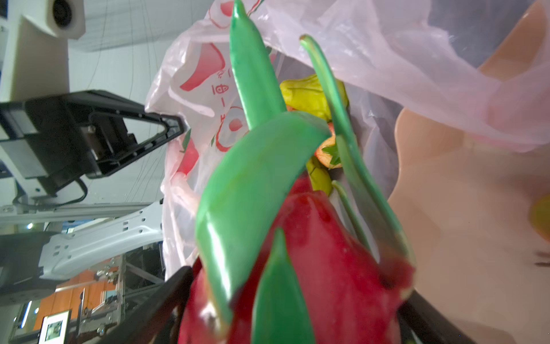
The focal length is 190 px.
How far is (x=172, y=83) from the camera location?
16.9 centimetres

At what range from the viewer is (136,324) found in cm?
6.2

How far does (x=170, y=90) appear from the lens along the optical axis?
17.0 cm

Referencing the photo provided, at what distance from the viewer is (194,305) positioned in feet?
0.21

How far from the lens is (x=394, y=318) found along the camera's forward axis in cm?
6.5

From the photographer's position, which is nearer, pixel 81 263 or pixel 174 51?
pixel 174 51

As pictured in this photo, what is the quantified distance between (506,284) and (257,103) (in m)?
0.21

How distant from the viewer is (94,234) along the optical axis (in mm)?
320

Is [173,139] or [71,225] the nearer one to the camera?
[173,139]

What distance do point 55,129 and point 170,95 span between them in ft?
0.27

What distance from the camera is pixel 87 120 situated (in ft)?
0.51

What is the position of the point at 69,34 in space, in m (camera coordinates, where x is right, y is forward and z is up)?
(-0.157, 0.144, 0.093)

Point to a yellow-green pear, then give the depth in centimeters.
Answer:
(312, 95), 24.3 centimeters

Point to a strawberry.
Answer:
(327, 150)

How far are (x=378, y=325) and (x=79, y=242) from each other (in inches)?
17.52

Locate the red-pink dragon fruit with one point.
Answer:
[327,268]

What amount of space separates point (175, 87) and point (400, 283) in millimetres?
201

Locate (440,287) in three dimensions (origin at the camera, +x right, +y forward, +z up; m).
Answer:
(0.124, 0.148, -0.087)

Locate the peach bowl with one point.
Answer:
(461, 223)

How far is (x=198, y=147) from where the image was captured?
208 millimetres

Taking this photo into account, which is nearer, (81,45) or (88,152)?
(88,152)
